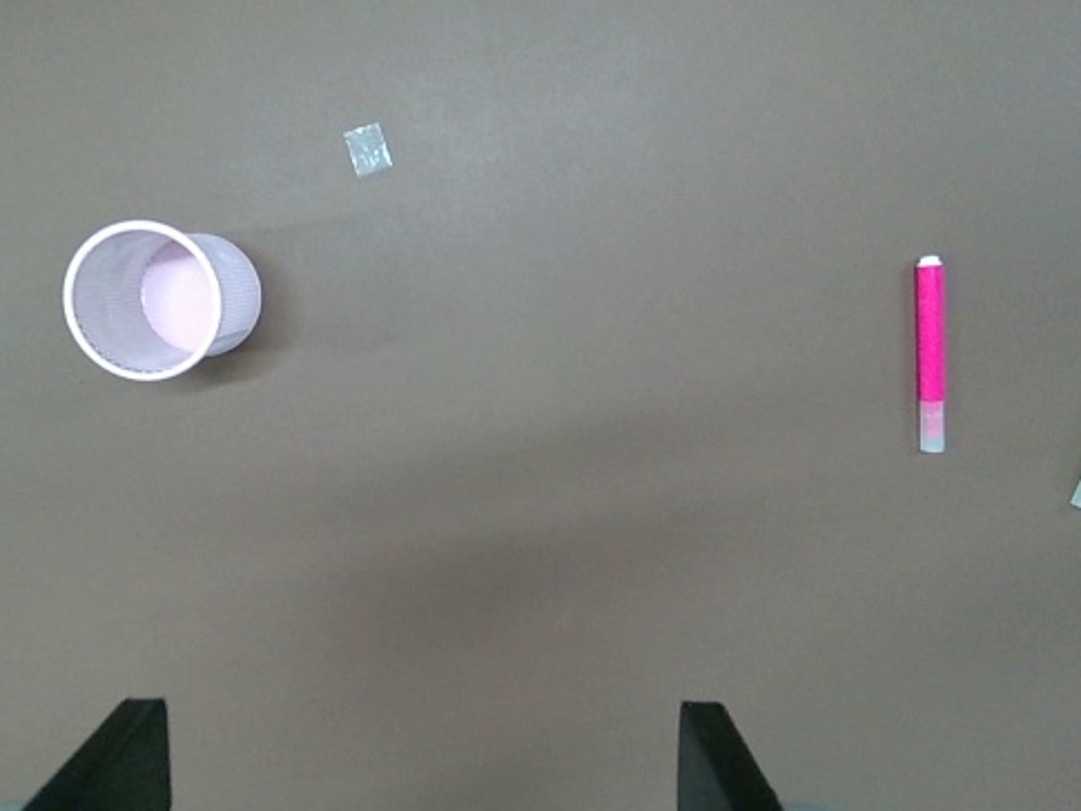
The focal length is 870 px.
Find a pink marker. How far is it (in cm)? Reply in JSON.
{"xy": [928, 272], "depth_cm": 56.3}
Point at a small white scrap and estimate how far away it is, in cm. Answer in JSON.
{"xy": [368, 150], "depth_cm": 56.3}
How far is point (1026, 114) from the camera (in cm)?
55.3
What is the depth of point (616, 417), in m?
0.589
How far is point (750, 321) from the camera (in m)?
0.577
